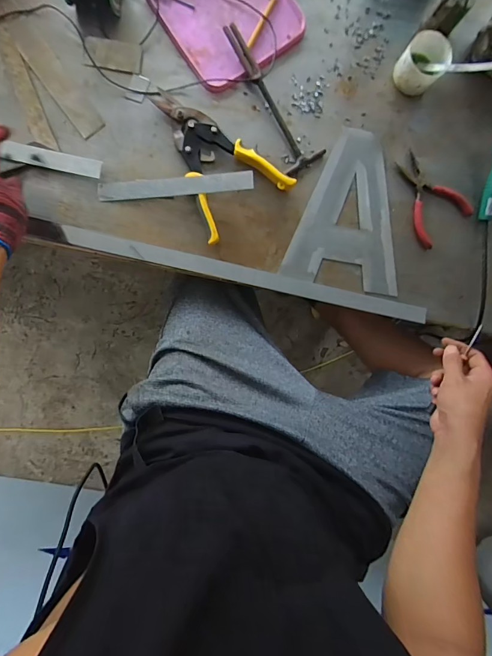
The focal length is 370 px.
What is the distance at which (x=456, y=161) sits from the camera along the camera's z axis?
0.600 meters

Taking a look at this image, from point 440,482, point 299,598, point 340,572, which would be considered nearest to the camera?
point 299,598

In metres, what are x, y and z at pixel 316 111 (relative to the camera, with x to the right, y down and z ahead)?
(0.110, -0.335, 0.565)

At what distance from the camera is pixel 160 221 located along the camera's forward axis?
0.553 metres

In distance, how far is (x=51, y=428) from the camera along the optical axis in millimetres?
1283

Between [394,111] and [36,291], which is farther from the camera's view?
[36,291]

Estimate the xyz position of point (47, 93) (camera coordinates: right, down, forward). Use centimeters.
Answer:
(-28.4, -33.5, 52.4)

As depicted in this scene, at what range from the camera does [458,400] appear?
1.514 ft

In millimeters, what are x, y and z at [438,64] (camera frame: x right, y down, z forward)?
(285, -390, 537)

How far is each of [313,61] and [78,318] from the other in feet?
3.463

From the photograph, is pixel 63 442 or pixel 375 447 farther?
pixel 63 442

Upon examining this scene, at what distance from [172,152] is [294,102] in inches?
8.03

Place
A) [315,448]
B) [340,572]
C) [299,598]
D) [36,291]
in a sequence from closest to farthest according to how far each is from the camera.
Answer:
[299,598], [340,572], [315,448], [36,291]

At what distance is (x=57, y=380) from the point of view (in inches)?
50.11

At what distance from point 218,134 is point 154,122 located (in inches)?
3.84

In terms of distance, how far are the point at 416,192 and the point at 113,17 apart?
0.520 m

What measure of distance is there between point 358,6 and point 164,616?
2.565 ft

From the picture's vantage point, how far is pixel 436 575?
1.334 ft

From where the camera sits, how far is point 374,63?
22.47 inches

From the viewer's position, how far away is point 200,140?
546 millimetres

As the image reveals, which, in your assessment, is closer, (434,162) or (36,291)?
(434,162)

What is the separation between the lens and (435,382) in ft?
1.697

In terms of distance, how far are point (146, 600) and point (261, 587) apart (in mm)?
99
